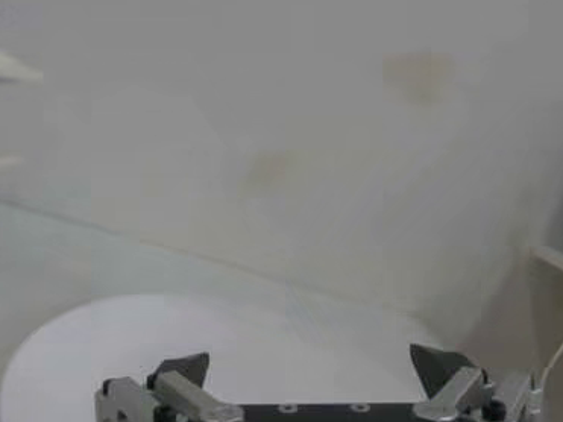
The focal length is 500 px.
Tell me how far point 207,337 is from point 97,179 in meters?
0.318

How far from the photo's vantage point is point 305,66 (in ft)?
2.178

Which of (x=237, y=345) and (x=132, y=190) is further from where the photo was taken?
(x=132, y=190)

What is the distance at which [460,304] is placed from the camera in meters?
0.749

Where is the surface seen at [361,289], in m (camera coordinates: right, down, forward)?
(0.118, 0.115, 0.729)

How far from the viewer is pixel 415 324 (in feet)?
2.345

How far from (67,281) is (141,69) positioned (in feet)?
0.956

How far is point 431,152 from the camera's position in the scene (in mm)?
700

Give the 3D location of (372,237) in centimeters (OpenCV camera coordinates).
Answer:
(13.0, 3.8, 71.7)

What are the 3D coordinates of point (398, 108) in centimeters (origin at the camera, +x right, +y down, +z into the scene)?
(15.8, -13.7, 68.5)

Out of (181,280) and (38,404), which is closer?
(38,404)

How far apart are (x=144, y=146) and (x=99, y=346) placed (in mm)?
346

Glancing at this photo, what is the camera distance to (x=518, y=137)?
70.7 cm

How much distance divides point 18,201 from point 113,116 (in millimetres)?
167

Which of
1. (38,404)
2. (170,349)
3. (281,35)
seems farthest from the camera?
(281,35)

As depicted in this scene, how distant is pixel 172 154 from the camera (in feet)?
2.200

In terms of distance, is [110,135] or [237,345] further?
[110,135]

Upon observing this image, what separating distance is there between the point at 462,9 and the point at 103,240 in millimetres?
550

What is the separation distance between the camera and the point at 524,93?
695mm

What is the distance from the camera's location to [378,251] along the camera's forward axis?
0.722 metres

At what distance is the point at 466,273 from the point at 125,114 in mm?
530

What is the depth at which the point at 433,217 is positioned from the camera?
2.359 feet

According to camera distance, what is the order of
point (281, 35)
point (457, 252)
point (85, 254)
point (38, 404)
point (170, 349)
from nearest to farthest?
point (38, 404) → point (170, 349) → point (85, 254) → point (281, 35) → point (457, 252)
